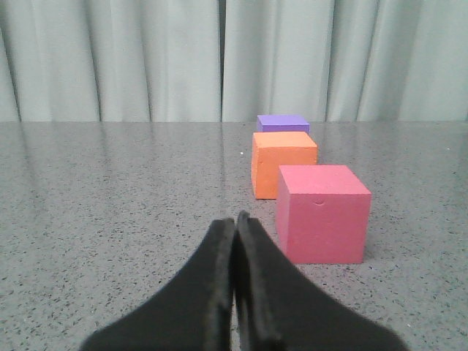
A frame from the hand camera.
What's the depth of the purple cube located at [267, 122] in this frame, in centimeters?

47.3

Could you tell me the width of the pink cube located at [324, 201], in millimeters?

77

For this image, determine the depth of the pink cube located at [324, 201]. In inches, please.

10.4

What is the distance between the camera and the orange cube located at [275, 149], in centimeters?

37.0

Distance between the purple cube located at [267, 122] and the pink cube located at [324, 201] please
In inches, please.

8.9

